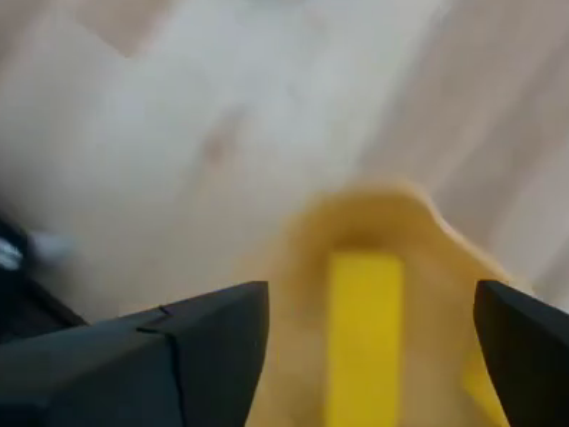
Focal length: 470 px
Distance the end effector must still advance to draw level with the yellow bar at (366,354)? 41 mm
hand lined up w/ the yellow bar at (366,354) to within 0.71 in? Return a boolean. False
